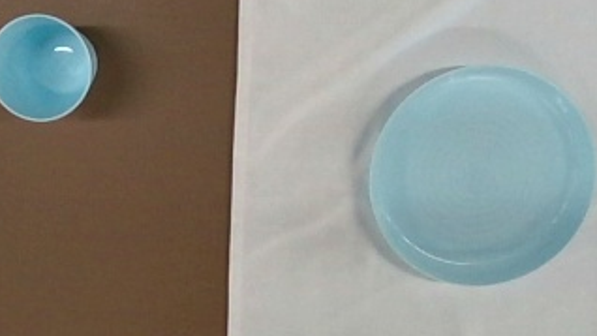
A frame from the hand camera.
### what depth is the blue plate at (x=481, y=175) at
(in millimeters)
~606 mm.

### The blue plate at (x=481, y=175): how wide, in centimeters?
~18.9 cm.

